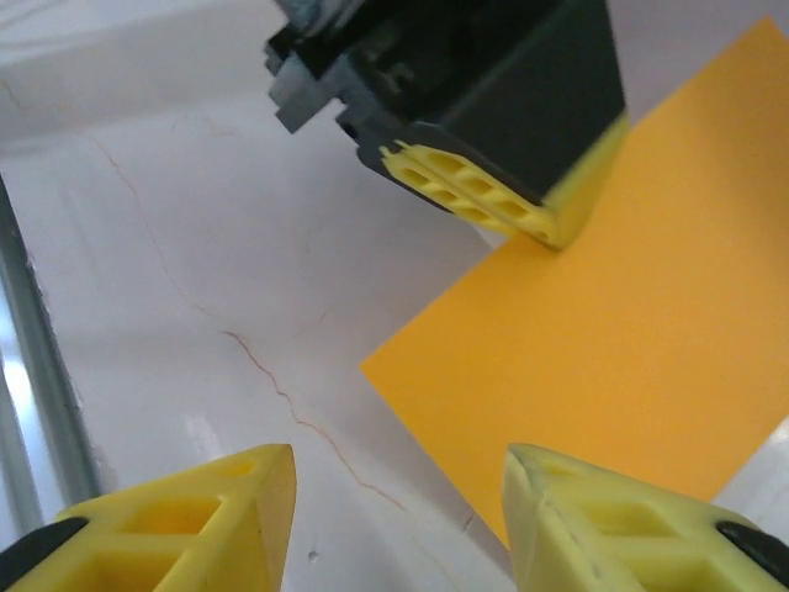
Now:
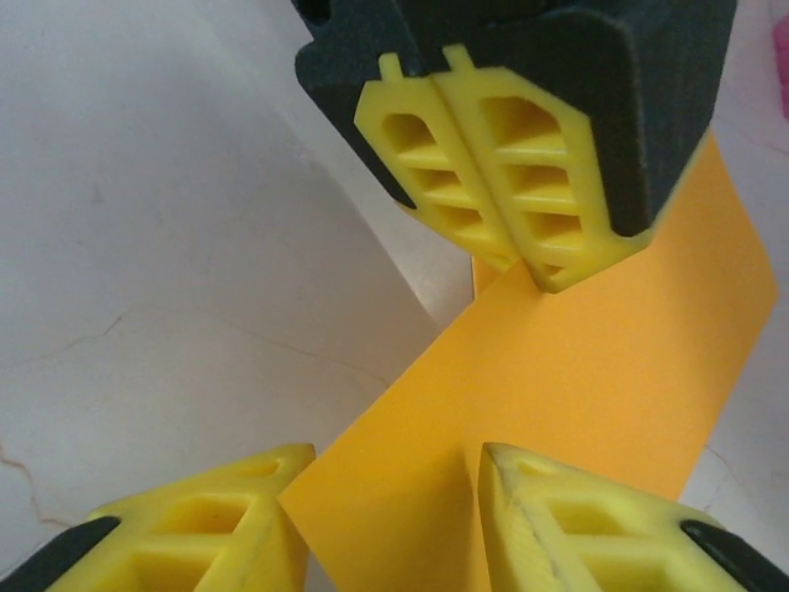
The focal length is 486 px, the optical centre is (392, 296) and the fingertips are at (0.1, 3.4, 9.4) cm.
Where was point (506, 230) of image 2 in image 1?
[497, 216]
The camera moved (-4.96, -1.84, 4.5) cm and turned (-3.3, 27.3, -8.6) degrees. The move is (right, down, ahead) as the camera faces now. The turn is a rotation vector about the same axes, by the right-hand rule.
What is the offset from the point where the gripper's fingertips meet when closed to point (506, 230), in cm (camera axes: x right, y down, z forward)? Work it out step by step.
Same point in image 1: (497, 216)
Lens distortion: small
Corrected for the turn = (497, 216) rotated by (3.3, -27.3, 8.6) degrees = (275, 185)
Parallax in x = 275 − 506 = -231 px
Pixels from centre = 275 − 392 = -117 px
Depth = (focal length × move right − pixels from centre × move ahead) ÷ parallax = (486 × (-4.96) − (-117) × 4.5) ÷ (-231) = (-2410.56 − (-526.5)) ÷ (-231) = -1884.06 ÷ (-231) = 8.2 cm
Right of the camera = (x − centre x) × depth ÷ focal length = (506 − 392) × 8.2 ÷ 486 = 1.9 cm
Down from the camera = (y − centre y) × depth ÷ focal length = (230 − 296) × 8.2 ÷ 486 = -1.1 cm
Offset = (right, down, depth) − fingertips = (1.9, -1.1, 8.2) − (0.1, 3.4, 9.4) = (1.8, -4.5, -1.2) cm
Between the fingers? no
